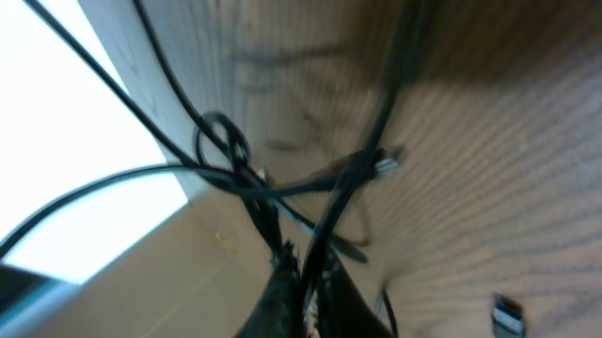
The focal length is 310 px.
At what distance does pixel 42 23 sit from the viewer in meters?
0.379

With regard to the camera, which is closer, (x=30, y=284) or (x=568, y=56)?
(x=568, y=56)

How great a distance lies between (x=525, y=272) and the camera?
0.127 metres

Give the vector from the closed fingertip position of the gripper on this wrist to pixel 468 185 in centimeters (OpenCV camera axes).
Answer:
(6.8, -2.8, 2.6)

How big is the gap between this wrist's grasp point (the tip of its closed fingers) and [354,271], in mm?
190

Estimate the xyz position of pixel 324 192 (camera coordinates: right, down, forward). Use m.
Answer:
(0.019, 0.017, 0.217)

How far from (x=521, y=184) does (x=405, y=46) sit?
0.062 meters

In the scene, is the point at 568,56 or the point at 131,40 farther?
the point at 131,40

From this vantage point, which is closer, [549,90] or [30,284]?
[549,90]

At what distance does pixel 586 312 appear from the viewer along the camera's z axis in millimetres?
118

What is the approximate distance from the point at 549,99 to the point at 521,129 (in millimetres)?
12

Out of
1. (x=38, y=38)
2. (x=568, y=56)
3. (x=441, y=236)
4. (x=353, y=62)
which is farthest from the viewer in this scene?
(x=38, y=38)

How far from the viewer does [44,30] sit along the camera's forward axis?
38.4 centimetres

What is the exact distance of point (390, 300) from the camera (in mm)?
249

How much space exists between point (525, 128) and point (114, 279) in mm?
935

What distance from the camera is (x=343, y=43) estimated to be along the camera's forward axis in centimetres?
12.2

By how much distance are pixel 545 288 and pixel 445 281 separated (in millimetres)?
55

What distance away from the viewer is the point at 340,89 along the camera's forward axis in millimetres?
140

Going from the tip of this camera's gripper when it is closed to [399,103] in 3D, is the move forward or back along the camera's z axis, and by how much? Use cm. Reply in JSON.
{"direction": "forward", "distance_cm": 2.6}

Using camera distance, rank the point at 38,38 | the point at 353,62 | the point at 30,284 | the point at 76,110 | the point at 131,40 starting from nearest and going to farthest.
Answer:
the point at 353,62 → the point at 131,40 → the point at 38,38 → the point at 76,110 → the point at 30,284

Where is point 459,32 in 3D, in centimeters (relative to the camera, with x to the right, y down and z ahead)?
(4.7, -4.0, 8.8)

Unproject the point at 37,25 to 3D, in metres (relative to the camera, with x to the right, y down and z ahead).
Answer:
(-0.324, -0.177, 0.375)

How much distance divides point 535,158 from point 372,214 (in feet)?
0.334

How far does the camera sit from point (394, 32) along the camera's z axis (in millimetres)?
103

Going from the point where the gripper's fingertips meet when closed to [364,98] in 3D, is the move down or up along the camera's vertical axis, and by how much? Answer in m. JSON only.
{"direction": "up", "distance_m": 0.065}

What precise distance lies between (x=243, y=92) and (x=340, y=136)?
8.6cm

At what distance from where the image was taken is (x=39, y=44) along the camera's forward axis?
38.9 cm
